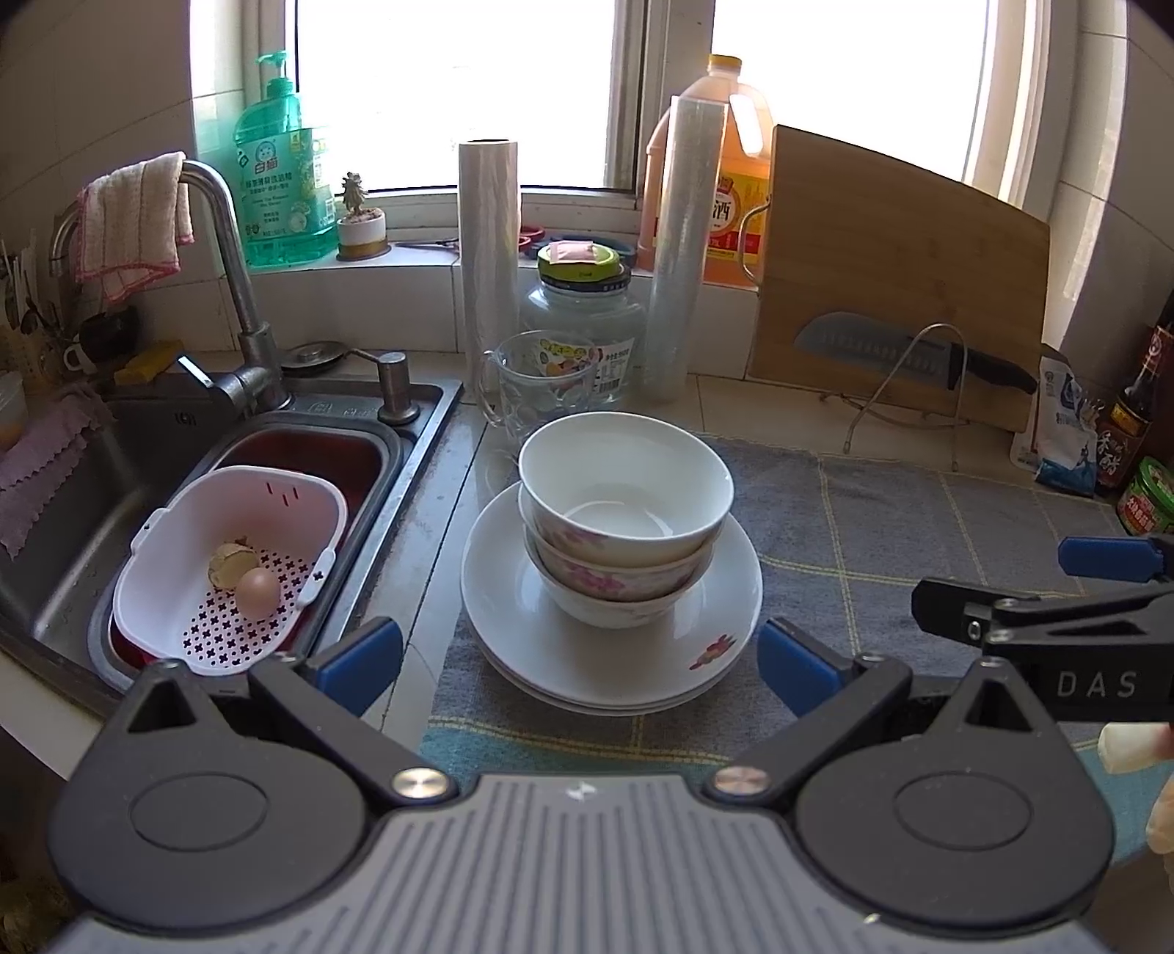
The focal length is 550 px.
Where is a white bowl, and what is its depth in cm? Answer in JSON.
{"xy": [621, 488], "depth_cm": 32.2}
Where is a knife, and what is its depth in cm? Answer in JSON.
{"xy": [841, 336], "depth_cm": 46.0}
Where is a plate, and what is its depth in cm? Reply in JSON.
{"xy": [646, 667], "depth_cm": 29.2}
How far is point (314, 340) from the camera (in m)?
0.60
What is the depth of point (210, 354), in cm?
61.9
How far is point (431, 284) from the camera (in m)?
0.55
